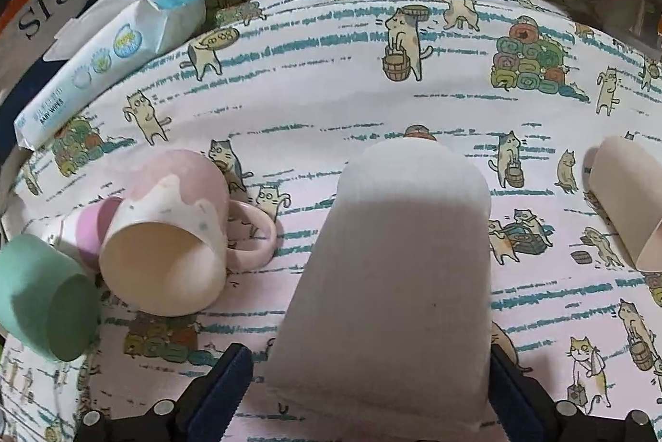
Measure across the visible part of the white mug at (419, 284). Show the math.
Physical size ≈ 8.4 cm
Endpoints: (308, 258), (491, 301)
Size in the image = √((491 - 308)² + (301 - 258)²) = 188 px
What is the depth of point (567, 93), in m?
0.176
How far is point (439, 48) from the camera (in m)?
0.156
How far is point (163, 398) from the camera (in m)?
0.134
